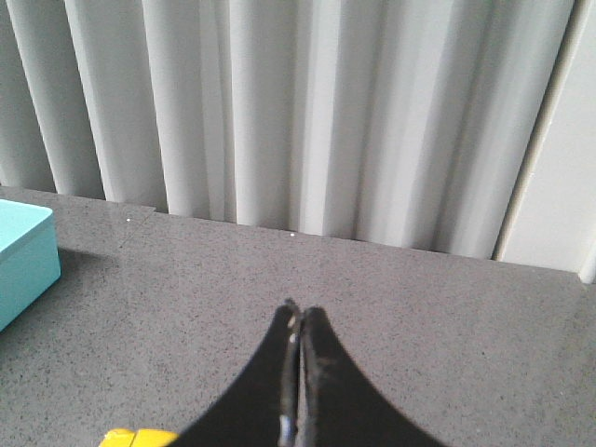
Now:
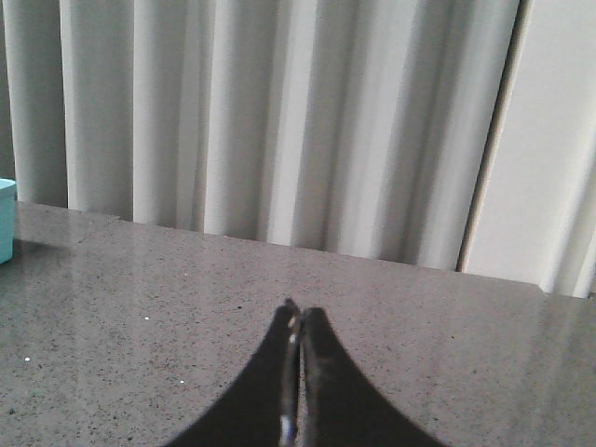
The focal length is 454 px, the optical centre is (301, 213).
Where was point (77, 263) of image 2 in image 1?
[121, 276]
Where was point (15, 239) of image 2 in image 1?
[60, 250]
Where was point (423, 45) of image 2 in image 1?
[462, 31]
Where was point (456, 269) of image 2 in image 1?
[492, 257]
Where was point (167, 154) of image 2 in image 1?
[193, 148]
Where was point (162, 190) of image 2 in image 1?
[193, 183]
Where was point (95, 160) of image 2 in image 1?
[124, 156]
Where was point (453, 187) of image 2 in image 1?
[492, 180]
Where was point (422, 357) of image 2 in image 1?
[451, 380]
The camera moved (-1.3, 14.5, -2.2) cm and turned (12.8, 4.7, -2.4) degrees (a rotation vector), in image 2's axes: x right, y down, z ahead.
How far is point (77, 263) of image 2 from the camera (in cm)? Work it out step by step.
Same point in image 1: (121, 276)
Lens distortion: small
Without the rotation = (121, 276) rotated by (-12.8, -4.7, 2.4) degrees = (59, 380)
Parallax in y = 380 − 263 = 117 px
Pixels from centre = 380 − 213 = 167 px
Depth = (focal length × move down − pixels from centre × move ahead) / parallax = (454 × 14.5 − 167 × (-2.2)) / 117 = (6583 − (-367.4)) / 117 = 6950.4 / 117 = 59.4 cm
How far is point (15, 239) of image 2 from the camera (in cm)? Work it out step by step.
Same point in image 1: (60, 250)
Lens distortion: small
Without the rotation = (60, 250) rotated by (-12.8, -4.7, 2.4) degrees = (-6, 348)
Parallax in y = 348 − 239 = 109 px
Pixels from centre = 348 − 213 = 135 px
Depth = (focal length × move down − pixels from centre × move ahead) / parallax = (454 × 14.5 − 135 × (-2.2)) / 109 = (6583 − (-297)) / 109 = 6880 / 109 = 63.1 cm
